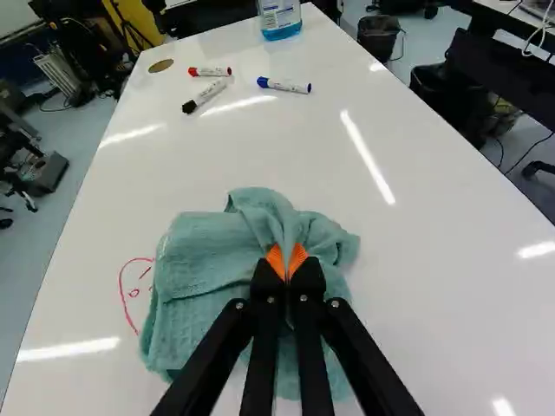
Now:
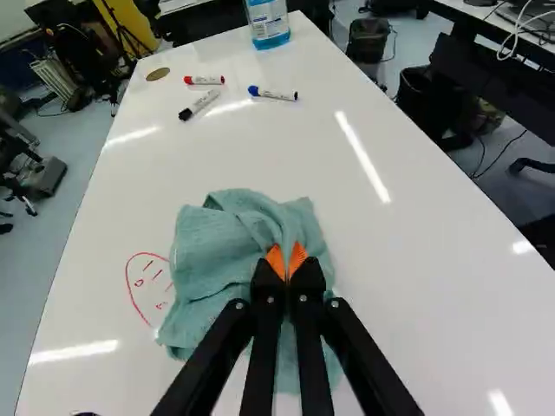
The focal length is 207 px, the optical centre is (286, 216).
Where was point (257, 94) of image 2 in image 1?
[266, 85]
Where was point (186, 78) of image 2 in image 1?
[190, 69]
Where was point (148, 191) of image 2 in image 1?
[147, 189]
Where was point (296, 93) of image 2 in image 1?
[309, 85]
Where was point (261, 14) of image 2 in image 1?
[272, 3]
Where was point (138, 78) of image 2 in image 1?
[140, 70]
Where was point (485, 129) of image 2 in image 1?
[496, 131]
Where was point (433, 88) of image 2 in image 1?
[446, 87]
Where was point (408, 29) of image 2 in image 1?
[416, 28]
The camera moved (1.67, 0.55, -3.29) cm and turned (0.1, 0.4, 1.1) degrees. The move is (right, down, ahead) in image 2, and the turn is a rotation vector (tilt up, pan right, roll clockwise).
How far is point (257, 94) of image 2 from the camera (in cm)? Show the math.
Same point in image 1: (266, 85)
Lens distortion: small
With the camera's turn undone = (266, 85) rotated by (-0.1, -0.4, -1.1) degrees = (262, 86)
Disparity in y = 86 - 94 = -8 px, too small to triangulate
Depth by eye: about 45.3 cm
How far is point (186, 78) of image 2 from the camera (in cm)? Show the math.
Same point in image 1: (190, 69)
Lens distortion: small
With the camera's turn undone = (190, 69) rotated by (-0.1, -0.4, -1.1) degrees = (186, 71)
Disparity in y = 71 - 78 = -7 px, too small to triangulate
Depth by eye: about 52.8 cm
